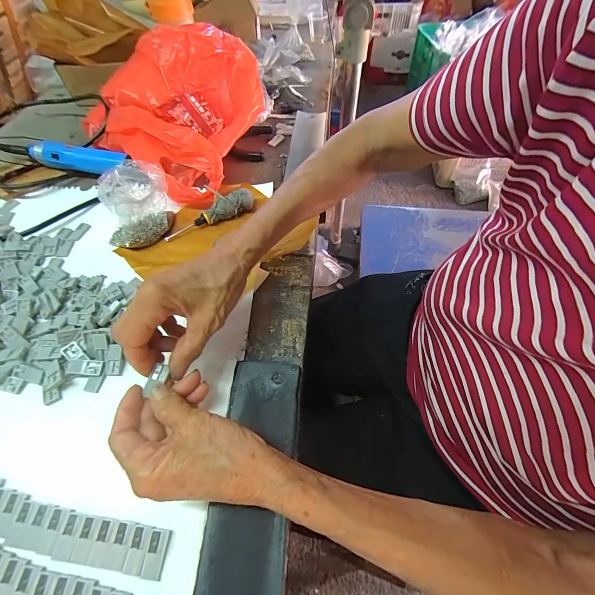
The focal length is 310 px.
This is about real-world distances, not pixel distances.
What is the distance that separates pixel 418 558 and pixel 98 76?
0.855m

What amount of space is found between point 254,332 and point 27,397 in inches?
8.45

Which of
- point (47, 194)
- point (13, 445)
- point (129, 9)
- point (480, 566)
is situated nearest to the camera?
point (480, 566)

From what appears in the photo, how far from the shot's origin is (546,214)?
200 mm

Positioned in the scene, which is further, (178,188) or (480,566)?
(178,188)

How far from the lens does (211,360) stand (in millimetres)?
298

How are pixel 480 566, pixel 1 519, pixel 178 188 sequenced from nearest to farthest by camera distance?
pixel 480 566 < pixel 1 519 < pixel 178 188

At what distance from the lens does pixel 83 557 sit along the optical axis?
0.708 ft

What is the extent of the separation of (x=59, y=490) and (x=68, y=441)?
38 mm

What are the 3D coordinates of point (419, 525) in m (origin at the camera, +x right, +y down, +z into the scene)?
(0.076, 0.141, 0.191)

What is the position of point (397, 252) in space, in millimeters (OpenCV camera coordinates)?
(355, -159, 1095)

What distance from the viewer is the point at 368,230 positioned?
1126mm

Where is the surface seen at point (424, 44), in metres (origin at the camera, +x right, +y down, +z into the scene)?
(0.687, -1.365, 1.664)

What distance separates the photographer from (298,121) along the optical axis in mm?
543

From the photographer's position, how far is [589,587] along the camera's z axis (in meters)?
0.168

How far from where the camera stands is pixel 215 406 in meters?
0.272

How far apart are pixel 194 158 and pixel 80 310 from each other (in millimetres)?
254

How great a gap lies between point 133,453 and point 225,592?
10.5 centimetres

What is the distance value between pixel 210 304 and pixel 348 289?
0.975ft

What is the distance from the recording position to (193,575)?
0.200 metres

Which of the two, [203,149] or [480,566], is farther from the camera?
[203,149]

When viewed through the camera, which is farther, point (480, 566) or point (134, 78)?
point (134, 78)

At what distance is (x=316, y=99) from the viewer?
601 millimetres
